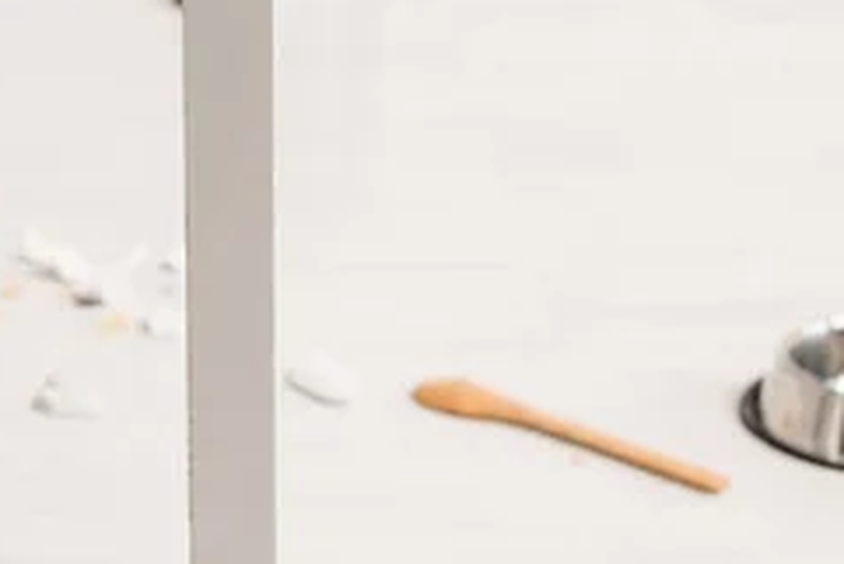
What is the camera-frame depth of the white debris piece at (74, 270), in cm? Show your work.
Opposite edges: (19, 252), (142, 265)
True span parallel to the image plane ~ 11.0 cm
Apparent span = sqrt((142 - 19)**2 + (265 - 252)**2) = 124 px
Focal length ~ 2620 px
Distance from the camera = focal length * true span / apparent span = 2620 * 11.0 / 124 = 232.4 cm
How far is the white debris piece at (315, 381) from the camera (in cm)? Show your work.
Opposite edges: (286, 365), (354, 400)
True span parallel to the image plane ~ 6.3 cm
Apparent span = sqrt((354 - 286)**2 + (400 - 365)**2) = 76 px
Distance from the camera = focal length * true span / apparent span = 2620 * 6.3 / 76 = 217.2 cm
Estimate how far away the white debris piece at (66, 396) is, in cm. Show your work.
Opposite edges: (32, 409), (93, 409)
True span parallel to the image plane ~ 5.0 cm
Apparent span = 93 - 32 = 61 px
Distance from the camera = focal length * true span / apparent span = 2620 * 5.0 / 61 = 214.8 cm
